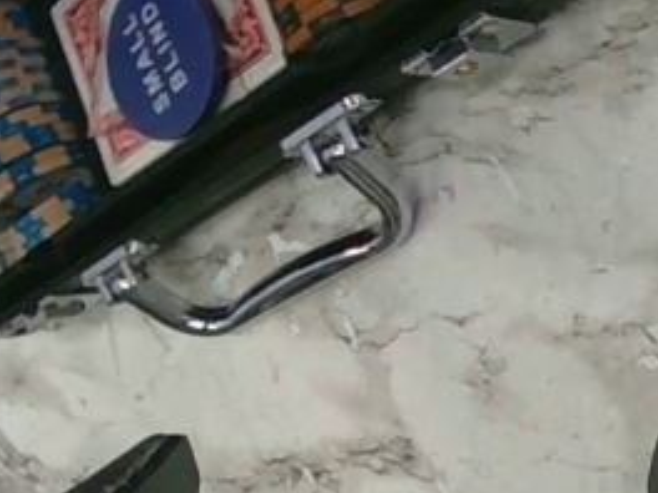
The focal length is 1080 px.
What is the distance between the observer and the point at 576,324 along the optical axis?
0.287m

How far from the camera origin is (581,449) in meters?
0.289

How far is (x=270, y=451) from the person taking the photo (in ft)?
1.219

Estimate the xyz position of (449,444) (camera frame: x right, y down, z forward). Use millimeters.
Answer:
(37, 59, 320)

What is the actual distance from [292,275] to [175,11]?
0.279 feet

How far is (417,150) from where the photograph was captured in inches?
12.46

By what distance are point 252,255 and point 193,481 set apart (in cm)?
21.5

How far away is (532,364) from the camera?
0.298 m

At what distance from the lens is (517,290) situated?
299mm

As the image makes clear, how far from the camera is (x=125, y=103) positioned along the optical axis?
34.3 cm

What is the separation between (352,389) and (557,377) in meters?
0.076

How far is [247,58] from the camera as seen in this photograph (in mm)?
321

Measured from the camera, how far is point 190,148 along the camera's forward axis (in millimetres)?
317

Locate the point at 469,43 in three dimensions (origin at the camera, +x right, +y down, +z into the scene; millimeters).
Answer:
(35, -49, 263)

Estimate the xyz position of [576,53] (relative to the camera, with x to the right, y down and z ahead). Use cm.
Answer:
(6.5, -5.0, 27.9)
